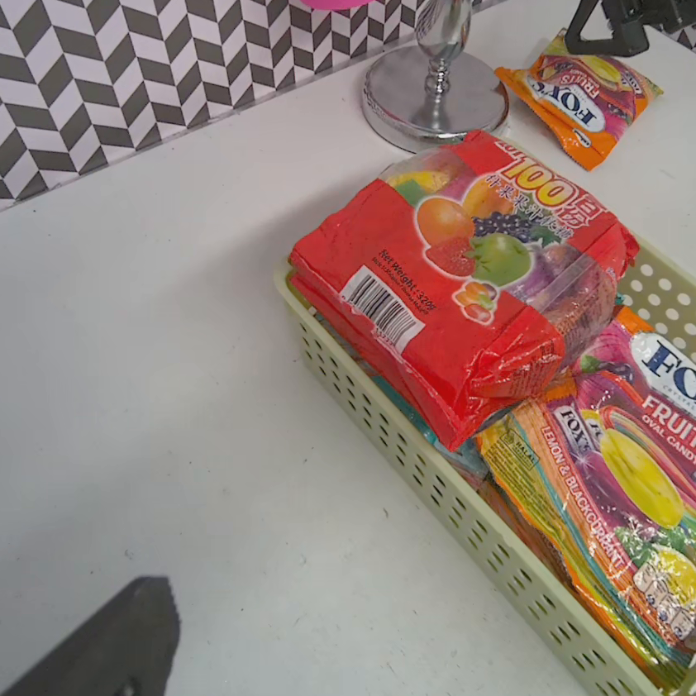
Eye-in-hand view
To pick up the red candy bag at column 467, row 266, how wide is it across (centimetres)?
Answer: Roughly 16.2 cm
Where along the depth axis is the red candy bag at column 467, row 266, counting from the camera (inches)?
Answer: Roughly 12.3 in
